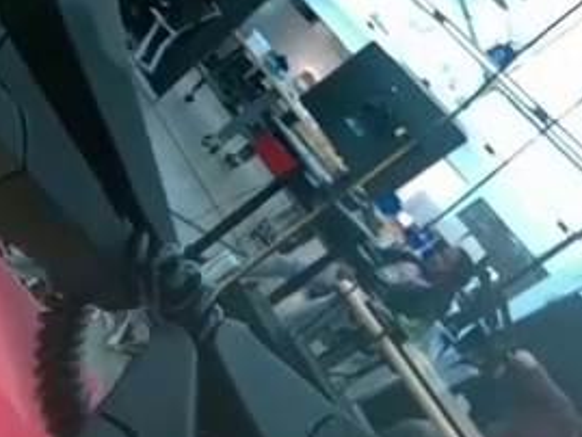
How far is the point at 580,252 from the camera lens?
13.052 feet

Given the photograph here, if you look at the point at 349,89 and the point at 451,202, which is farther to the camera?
the point at 451,202

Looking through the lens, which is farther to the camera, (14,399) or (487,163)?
(487,163)

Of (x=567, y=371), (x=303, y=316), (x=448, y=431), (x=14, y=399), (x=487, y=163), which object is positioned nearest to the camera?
(x=14, y=399)

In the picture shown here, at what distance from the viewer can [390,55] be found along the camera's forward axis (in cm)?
319.2

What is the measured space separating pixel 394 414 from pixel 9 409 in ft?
9.909

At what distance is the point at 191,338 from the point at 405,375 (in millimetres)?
2656

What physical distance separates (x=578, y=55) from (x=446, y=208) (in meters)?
1.027

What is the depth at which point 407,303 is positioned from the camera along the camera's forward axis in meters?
3.261

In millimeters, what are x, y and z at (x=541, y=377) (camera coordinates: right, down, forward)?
(1028, 678, 3276)

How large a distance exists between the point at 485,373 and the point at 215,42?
2.687 metres

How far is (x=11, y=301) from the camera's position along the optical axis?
0.501 m

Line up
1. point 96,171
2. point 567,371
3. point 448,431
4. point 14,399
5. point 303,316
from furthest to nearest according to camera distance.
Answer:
point 567,371
point 303,316
point 448,431
point 14,399
point 96,171

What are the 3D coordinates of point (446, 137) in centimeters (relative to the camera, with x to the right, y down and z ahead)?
(58.2, -31.6, 297.4)

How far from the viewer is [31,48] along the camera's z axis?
0.116 m

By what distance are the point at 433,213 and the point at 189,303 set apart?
397.5cm

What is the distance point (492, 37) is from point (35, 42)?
4.597 m

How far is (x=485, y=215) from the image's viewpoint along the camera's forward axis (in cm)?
410.3

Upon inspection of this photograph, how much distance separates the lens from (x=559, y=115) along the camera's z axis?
4146mm

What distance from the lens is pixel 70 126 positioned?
11.9 centimetres

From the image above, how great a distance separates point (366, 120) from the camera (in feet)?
10.254

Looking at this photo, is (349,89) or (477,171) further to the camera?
(477,171)

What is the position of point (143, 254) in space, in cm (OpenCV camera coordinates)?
(-2.6, 0.6, 12.3)
